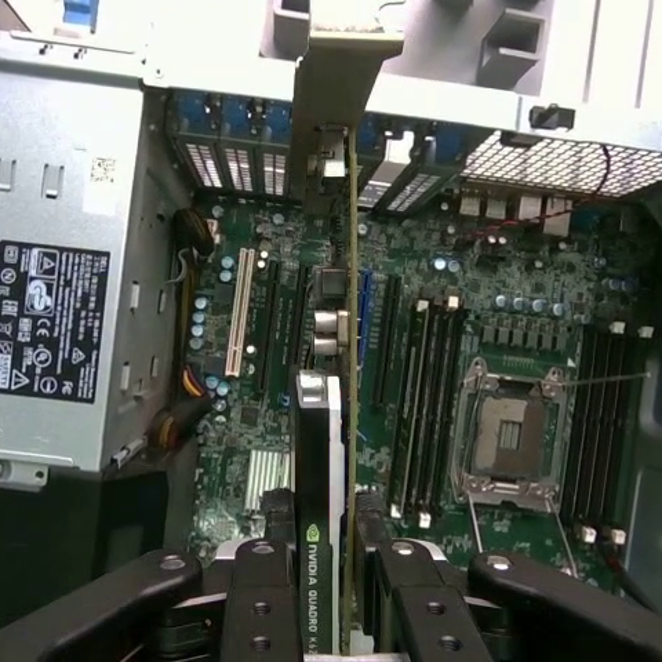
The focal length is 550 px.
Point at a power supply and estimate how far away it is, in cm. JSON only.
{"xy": [46, 276], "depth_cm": 22.7}
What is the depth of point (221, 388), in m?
0.371
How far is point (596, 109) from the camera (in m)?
0.230
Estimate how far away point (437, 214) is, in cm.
37.7
